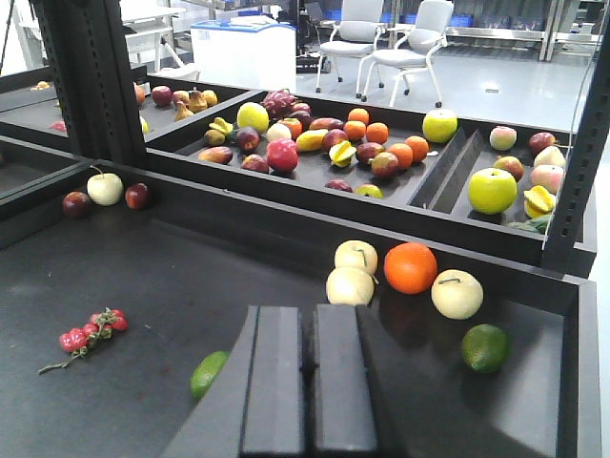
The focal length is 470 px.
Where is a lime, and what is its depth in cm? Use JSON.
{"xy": [486, 343], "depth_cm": 67.7}
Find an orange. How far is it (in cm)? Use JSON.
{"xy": [410, 264], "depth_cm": 81.7}
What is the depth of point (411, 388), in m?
0.084
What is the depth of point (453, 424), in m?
0.075
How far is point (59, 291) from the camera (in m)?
0.868
